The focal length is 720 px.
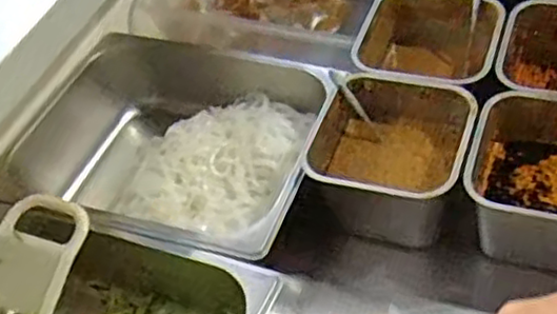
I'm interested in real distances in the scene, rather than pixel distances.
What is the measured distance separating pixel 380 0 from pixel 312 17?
0.490 ft

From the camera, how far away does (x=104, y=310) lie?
2.542 ft

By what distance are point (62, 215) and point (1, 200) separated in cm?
7.9

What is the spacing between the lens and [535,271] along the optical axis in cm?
70.7

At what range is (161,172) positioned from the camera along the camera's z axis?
78.4cm

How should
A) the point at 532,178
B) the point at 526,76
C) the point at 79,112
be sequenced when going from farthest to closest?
the point at 79,112 > the point at 526,76 > the point at 532,178

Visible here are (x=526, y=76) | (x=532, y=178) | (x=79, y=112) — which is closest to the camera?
(x=532, y=178)

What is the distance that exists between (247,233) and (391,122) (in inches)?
8.47

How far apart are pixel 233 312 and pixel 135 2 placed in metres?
0.46

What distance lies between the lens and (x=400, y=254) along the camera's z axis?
0.76 metres

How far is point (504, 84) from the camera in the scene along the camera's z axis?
73.2 centimetres

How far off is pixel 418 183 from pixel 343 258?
115 millimetres

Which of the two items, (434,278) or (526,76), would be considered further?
(526,76)

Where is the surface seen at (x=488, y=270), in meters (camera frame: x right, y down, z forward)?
(0.225, 0.122, 0.747)

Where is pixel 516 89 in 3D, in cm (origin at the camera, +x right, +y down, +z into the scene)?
(24.9, -7.2, 72.5)

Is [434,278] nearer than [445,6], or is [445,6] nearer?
[434,278]

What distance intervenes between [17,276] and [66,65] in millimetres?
361

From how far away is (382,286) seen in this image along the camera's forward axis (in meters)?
0.78

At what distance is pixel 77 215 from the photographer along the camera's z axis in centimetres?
73.2

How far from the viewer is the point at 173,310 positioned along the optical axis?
746 millimetres

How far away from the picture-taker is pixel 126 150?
36.93 inches

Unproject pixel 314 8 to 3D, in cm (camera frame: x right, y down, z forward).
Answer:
(5.2, -21.0, 102.0)

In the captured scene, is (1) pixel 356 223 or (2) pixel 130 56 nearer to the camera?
(1) pixel 356 223
